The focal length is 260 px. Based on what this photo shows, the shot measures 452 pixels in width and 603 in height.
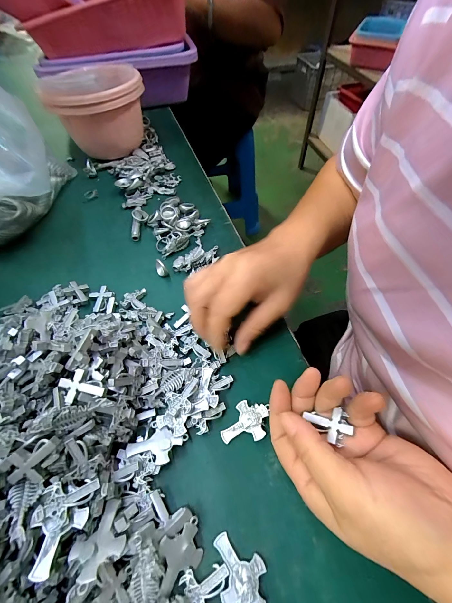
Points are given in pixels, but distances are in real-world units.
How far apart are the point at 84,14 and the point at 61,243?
0.381m

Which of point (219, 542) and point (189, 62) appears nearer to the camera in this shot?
point (219, 542)

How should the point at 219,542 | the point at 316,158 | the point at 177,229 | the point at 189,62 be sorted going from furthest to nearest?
the point at 316,158, the point at 189,62, the point at 177,229, the point at 219,542

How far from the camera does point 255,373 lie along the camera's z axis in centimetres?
24.6

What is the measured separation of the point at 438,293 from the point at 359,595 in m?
0.200

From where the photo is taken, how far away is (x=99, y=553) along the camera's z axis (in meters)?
0.152

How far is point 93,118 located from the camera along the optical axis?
37.6 centimetres

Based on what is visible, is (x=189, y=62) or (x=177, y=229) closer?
(x=177, y=229)

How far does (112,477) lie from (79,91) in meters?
0.452

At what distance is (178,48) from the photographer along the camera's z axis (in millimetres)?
471

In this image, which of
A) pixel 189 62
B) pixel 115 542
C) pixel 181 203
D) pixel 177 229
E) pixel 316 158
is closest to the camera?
pixel 115 542

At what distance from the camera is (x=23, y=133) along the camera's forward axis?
0.302 meters

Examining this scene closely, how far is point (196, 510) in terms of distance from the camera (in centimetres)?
18.9

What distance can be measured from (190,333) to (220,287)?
75mm

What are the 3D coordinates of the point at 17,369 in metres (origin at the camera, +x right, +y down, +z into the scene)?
(-0.168, 0.055, 0.208)

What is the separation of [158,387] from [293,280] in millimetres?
148

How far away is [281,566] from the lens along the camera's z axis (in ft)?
0.569

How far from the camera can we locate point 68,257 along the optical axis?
326mm

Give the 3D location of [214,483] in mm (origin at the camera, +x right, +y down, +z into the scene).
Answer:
(-9, 140, 198)

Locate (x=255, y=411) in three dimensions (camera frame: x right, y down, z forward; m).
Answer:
(0.025, 0.093, 0.219)

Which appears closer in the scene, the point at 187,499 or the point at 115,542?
the point at 115,542

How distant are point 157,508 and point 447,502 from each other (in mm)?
175

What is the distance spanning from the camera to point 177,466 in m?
0.206
